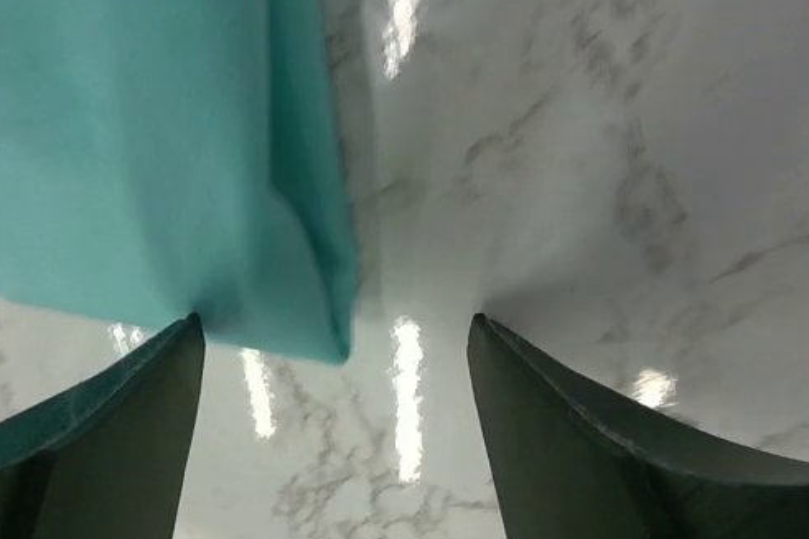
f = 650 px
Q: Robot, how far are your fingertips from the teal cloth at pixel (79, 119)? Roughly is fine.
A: 0.07m.
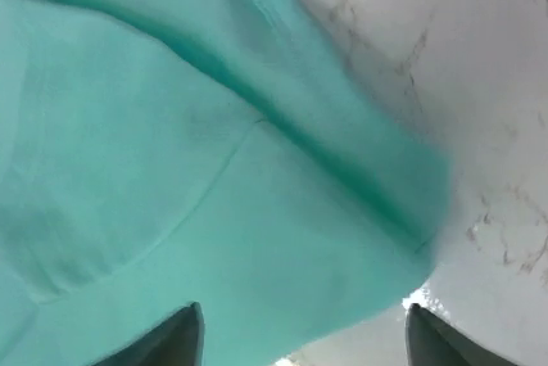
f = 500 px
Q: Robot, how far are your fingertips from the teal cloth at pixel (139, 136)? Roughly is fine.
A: 0.14m.
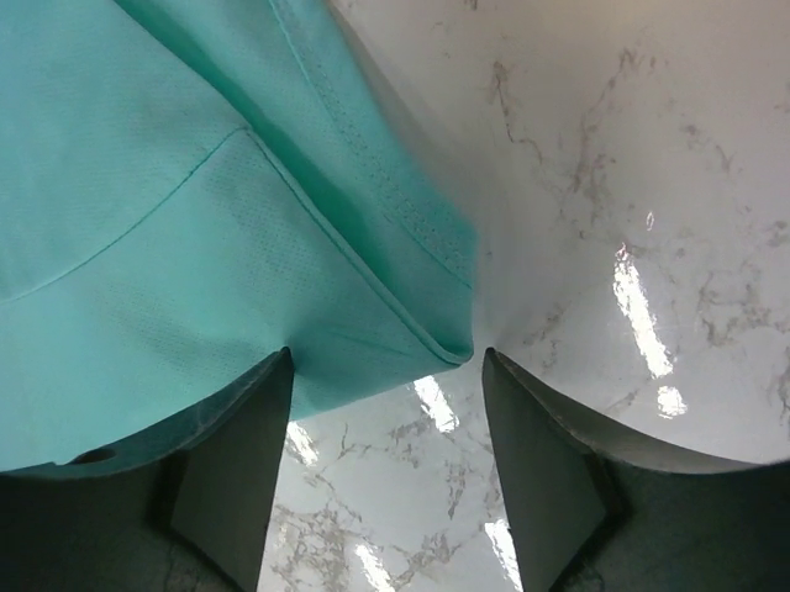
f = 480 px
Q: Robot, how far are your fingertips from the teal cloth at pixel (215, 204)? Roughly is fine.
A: 0.07m.
